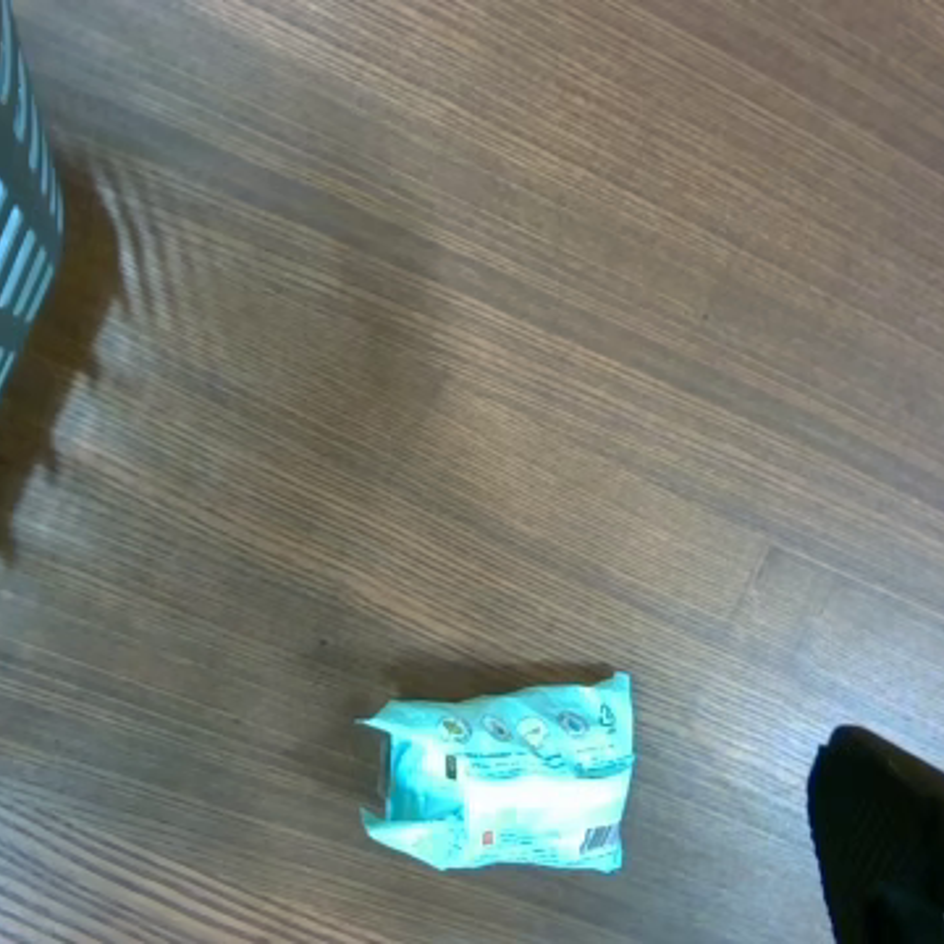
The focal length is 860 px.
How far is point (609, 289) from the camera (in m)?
0.354
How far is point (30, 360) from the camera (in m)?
0.320
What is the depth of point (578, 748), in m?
0.328
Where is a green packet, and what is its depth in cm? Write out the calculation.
Pixel: (504, 785)
Endpoints: (383, 779), (629, 773)
Size in pixels = sqrt((629 - 383)**2 + (779 - 773)**2) = 246 px
Physical size ~ 9.7 cm
Distance from the camera = focal length * physical size / size in pixels = 860 * 9.7 / 246 = 33.9 cm
